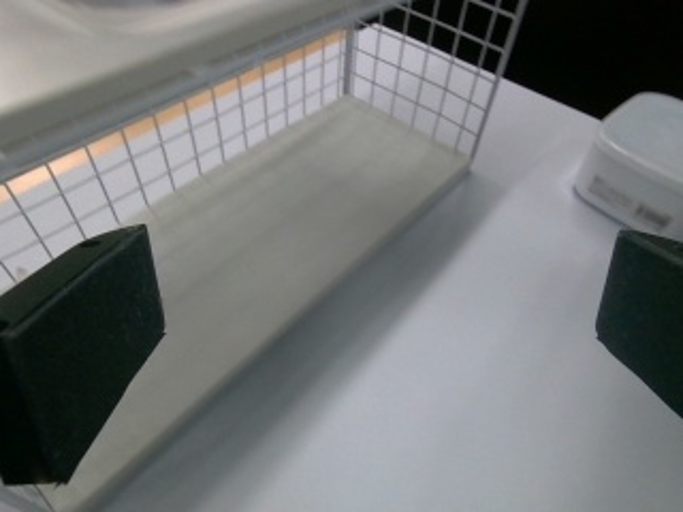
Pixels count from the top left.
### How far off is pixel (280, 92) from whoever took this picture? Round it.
48 cm.

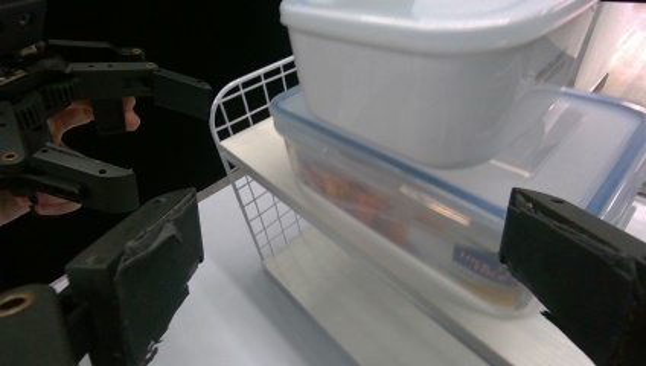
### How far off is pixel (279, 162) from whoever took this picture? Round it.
29 cm.

